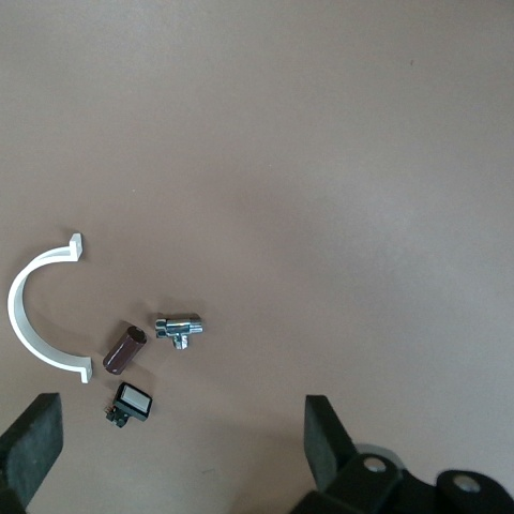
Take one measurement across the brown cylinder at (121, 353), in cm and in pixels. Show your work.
Physical size ≈ 6.7 cm
Opposite edges: (108, 371), (140, 330)
Size in pixels = √((140 − 108)² + (371 − 330)²) = 52 px
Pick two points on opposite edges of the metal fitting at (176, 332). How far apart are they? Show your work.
Physical size ≈ 5.7 cm
Opposite edges: (157, 334), (203, 331)
Size in pixels = √((203 − 157)² + (334 − 331)²) = 46 px
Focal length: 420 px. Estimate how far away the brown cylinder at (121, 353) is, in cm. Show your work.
Depth = focal length × physical size ÷ size in pixels = 420 × 6.7 ÷ 52 = 54.1 cm
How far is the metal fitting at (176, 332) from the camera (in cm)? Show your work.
Depth = focal length × physical size ÷ size in pixels = 420 × 5.7 ÷ 46 = 52.0 cm
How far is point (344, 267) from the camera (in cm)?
50.3
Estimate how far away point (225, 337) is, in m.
0.540
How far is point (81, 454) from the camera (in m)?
0.616
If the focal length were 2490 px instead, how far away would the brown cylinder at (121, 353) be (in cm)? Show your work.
Depth = focal length × physical size ÷ size in pixels = 2490 × 6.7 ÷ 52 = 320.8 cm
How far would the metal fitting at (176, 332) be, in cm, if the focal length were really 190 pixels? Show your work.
Depth = focal length × physical size ÷ size in pixels = 190 × 5.7 ÷ 46 = 23.5 cm
